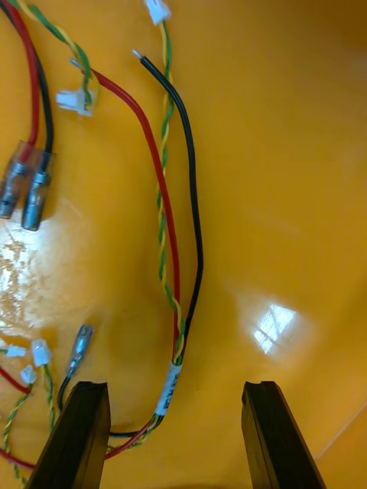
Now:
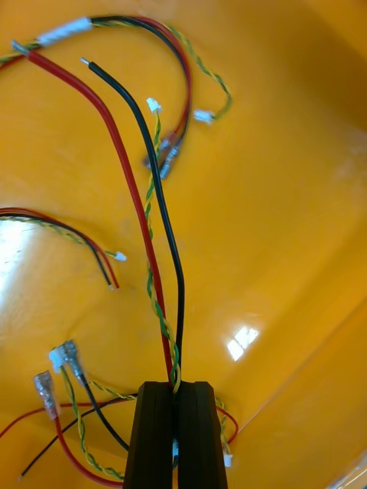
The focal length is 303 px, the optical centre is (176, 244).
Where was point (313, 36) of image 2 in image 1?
out of view
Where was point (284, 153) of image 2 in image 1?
[245, 136]
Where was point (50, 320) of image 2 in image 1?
out of view
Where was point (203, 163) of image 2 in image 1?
[103, 185]
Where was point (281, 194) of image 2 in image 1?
[256, 209]
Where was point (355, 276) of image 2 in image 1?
out of view
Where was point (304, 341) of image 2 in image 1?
[336, 408]
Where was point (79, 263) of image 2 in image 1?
out of view
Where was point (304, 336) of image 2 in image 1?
[335, 402]
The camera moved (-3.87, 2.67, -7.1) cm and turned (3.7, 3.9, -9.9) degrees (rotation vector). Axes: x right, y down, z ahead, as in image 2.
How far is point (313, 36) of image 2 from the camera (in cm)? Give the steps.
In image 1: out of view, so can't triangulate
Depth by eye ~ 14.2 cm
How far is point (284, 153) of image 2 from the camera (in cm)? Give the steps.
In image 1: (245, 136)
Lens distortion: small
Without the rotation = (245, 136) rotated by (-3.7, -3.9, 9.9) degrees = (238, 170)
Disparity in x = 238 - 284 = -46 px
Pixels from centre = 238 - 176 = 62 px
Depth = (focal length * move right - pixels from centre * move ahead) / disparity = (303 * (-3.87) - 62 * (-7.1)) / (-46) = (-1172.61 - (-440.2)) / (-46) = -732.41 / (-46) = 15.9 cm
